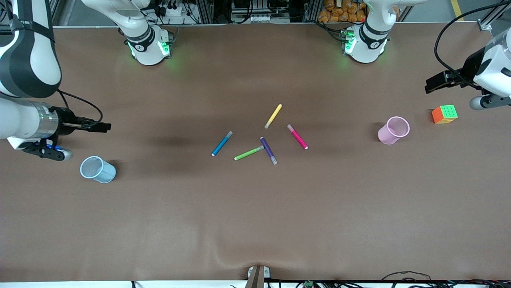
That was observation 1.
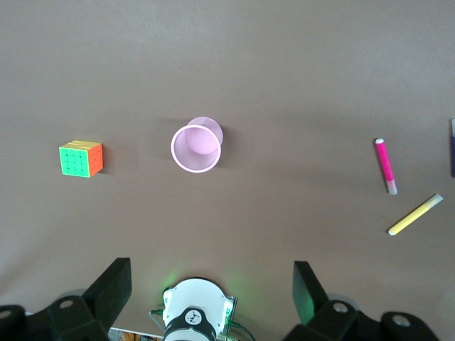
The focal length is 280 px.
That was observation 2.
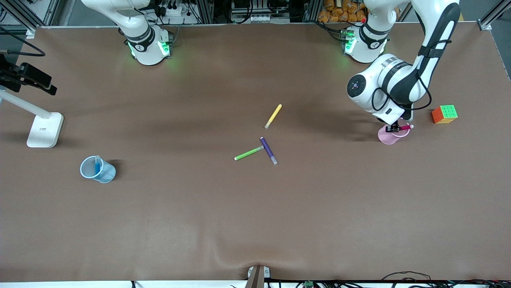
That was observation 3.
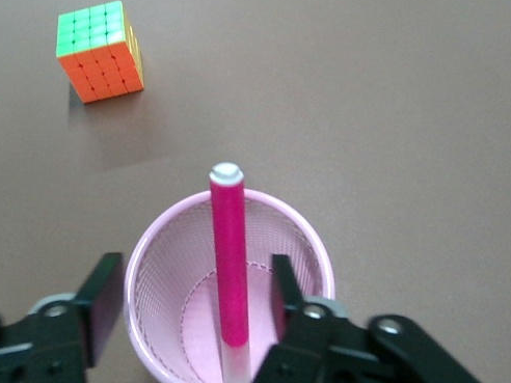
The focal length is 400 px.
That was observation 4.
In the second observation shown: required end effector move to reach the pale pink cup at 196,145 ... 0.060m to the left, 0.085m up, 0.431m forward
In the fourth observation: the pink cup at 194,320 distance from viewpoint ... 0.246m
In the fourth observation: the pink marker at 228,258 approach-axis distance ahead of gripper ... 0.027m
